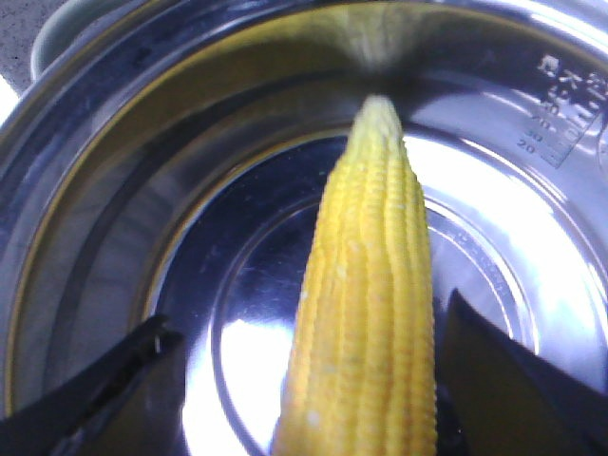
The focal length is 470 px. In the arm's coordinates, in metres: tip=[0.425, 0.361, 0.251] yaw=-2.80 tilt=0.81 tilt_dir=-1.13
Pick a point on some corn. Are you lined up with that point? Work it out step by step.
Corn: pixel (359, 389)
Where the gripper would land if lowered vertically: (313, 345)
Offset right in the picture ≈ 0.011 m
Offset up in the picture ≈ -0.013 m
Picture right, in the arm's axes = (cos(yaw), sin(yaw)) = (cos(-2.80), sin(-2.80)) = (-0.942, -0.335)
Picture up, in the arm's axes = (-sin(yaw), cos(yaw)) = (0.335, -0.942)
Move = offset right × picture right + offset up × picture up = 0.011 × (-0.942, -0.335) + (-0.013) × (0.335, -0.942) = (-0.015, 0.009) m
Goal = tip + move = (0.425, 0.361) + (-0.015, 0.009) = (0.410, 0.370) m
Length of the move = √((-0.015)² + 0.009²) = 0.017 m
Lined up (within 0.02 m)? 0.017 < 0.02, so yes
